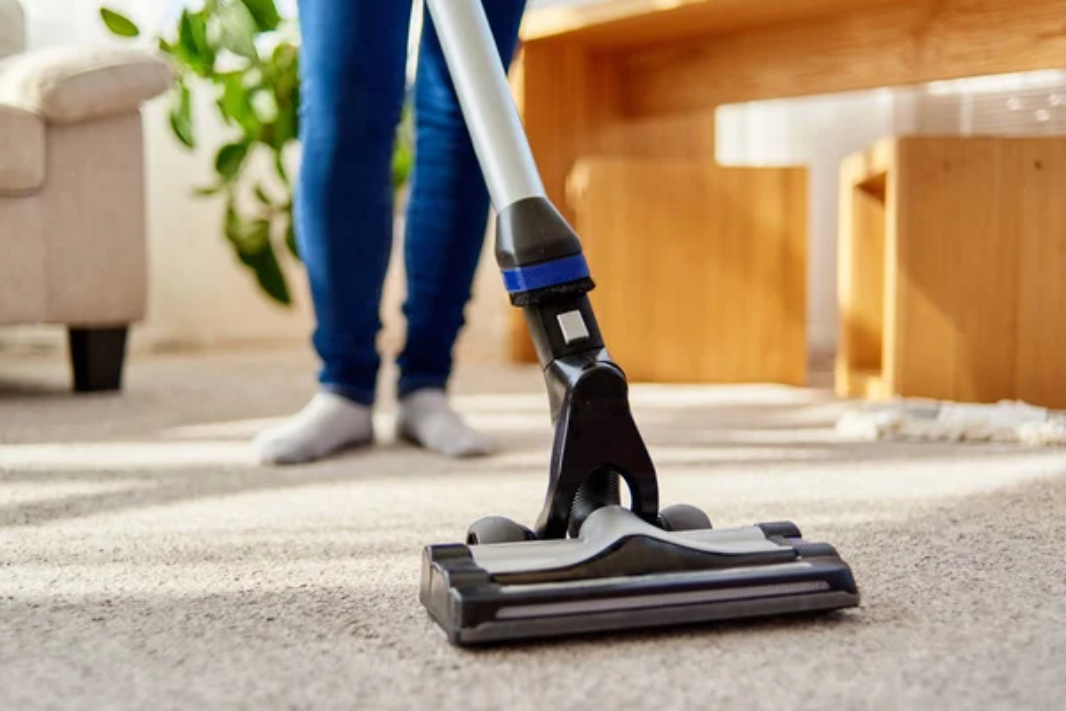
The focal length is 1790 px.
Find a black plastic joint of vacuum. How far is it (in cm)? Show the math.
Pixel: (556, 299)
Edges: (521, 201), (571, 354)
Size in the image = √((571 − 521)² + (354 − 201)²) = 161 px
Actual size ≈ 11.3 cm
Distance = focal length × actual size ÷ size in the image = 1790 × 11.3 ÷ 161 = 125.6 cm
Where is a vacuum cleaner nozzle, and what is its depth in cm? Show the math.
Pixel: (628, 578)
Edges: (421, 592), (848, 567)
Size in the image = √((848 − 421)² + (592 − 567)²) = 428 px
Actual size ≈ 28.5 cm
Distance = focal length × actual size ÷ size in the image = 1790 × 28.5 ÷ 428 = 119.2 cm
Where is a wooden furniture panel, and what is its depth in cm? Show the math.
Pixel: (697, 267)
Edges: (581, 160), (805, 370)
Size in the image = √((805 − 581)² + (370 − 160)²) = 307 px
Actual size ≈ 39.8 cm
Distance = focal length × actual size ÷ size in the image = 1790 × 39.8 ÷ 307 = 232.1 cm
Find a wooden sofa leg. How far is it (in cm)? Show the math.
Pixel: (98, 358)
Edges: (95, 391), (100, 329)
Size in the image = √((100 − 95)² + (391 − 329)²) = 62 px
Actual size ≈ 7.8 cm
Distance = focal length × actual size ÷ size in the image = 1790 × 7.8 ÷ 62 = 225.2 cm
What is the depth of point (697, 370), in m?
2.33
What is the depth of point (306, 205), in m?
1.69
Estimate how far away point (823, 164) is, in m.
2.91
